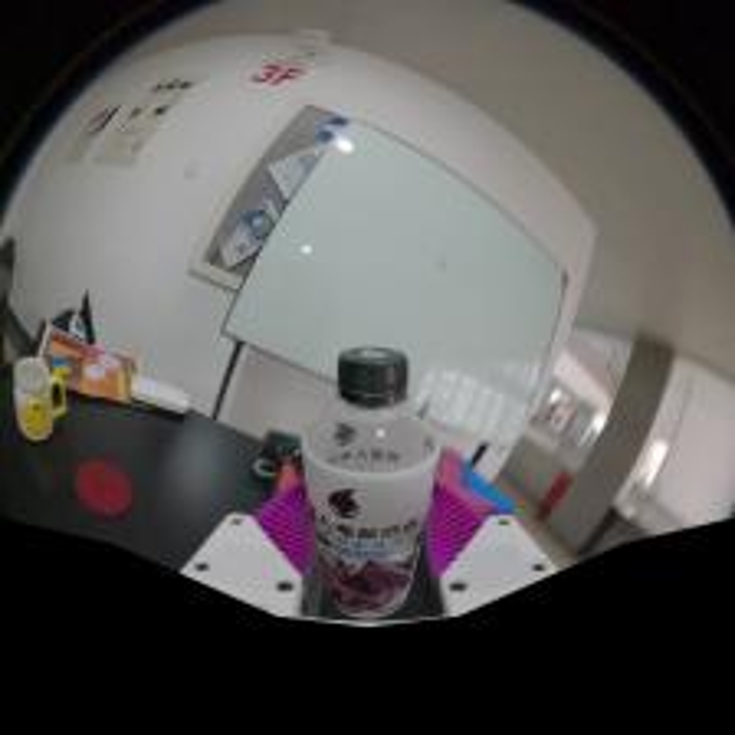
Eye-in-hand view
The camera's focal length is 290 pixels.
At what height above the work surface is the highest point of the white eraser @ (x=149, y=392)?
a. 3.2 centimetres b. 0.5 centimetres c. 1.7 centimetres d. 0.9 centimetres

a. 3.2 centimetres

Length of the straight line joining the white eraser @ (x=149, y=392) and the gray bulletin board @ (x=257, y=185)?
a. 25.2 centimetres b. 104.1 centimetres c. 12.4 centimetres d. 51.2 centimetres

b. 104.1 centimetres

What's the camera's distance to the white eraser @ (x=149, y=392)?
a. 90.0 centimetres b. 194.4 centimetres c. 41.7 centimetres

c. 41.7 centimetres

